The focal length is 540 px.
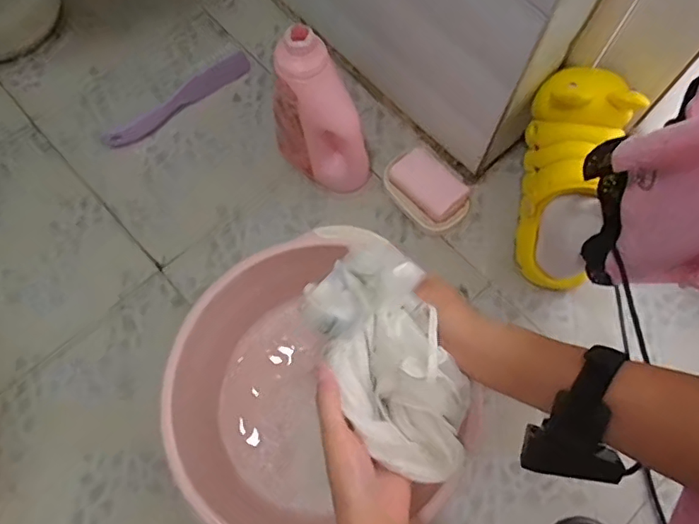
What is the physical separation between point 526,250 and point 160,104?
0.531m

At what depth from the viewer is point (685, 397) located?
0.331 metres

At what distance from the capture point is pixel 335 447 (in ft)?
1.326

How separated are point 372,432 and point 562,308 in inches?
14.88

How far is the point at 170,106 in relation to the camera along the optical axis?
2.532 ft

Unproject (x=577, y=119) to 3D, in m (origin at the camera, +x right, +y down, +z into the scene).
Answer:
(0.250, -0.156, 0.583)

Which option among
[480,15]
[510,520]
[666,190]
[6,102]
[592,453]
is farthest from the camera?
[6,102]

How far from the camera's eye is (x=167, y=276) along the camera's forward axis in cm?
70.4

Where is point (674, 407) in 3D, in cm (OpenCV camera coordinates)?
(20.5, 9.2, 33.4)

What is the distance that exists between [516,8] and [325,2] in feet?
1.102

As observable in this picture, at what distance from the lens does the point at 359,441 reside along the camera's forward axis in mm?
410

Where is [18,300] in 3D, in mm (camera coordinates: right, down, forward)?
(-407, 47, 690)

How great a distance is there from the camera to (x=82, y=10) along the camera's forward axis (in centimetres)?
84.7

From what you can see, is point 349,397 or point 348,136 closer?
point 349,397

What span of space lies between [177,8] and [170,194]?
313mm

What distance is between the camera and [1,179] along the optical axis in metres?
0.744

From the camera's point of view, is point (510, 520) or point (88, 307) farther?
point (88, 307)

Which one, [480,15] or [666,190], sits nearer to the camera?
[666,190]

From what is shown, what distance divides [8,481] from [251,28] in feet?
2.193

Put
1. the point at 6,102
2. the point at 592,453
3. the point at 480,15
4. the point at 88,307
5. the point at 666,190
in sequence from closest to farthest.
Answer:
1. the point at 592,453
2. the point at 666,190
3. the point at 480,15
4. the point at 88,307
5. the point at 6,102

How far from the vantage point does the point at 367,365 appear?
0.440 m

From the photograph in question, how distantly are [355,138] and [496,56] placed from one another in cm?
18.2

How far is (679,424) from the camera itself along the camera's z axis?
0.332 meters
